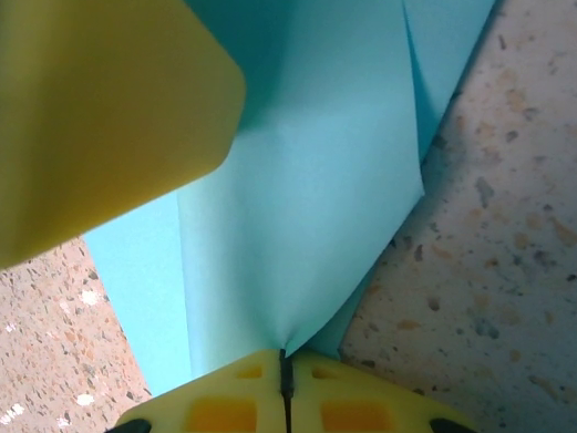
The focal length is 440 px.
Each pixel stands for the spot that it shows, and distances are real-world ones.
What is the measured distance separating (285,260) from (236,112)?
0.033 meters

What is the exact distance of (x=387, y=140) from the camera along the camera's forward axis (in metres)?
0.069

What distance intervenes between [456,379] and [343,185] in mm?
39

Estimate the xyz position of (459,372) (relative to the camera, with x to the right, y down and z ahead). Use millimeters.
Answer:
(29, 27, 75)

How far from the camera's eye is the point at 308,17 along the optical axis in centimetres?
7.0

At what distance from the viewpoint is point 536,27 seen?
0.056 meters

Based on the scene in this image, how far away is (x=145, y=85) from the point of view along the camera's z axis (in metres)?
0.046

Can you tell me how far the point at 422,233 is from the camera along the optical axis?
7.2 cm

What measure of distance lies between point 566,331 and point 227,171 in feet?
0.209

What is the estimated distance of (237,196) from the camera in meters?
0.088

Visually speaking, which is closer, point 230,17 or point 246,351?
point 230,17

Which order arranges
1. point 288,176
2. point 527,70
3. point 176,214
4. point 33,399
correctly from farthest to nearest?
point 33,399 → point 176,214 → point 288,176 → point 527,70

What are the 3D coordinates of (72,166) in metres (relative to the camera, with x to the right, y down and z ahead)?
(-0.021, -0.005, 0.042)

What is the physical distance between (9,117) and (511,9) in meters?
0.060

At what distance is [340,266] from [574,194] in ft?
0.126

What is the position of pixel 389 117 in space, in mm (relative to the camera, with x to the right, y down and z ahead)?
(16, -15, 68)

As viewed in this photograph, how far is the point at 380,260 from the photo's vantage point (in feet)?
0.253

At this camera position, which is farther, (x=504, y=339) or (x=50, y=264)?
(x=50, y=264)

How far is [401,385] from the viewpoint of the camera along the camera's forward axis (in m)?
0.081

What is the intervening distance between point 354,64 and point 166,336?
8.4cm

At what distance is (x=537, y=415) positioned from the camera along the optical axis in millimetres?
70

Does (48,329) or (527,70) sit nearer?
(527,70)

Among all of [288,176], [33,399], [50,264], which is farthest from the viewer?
[33,399]
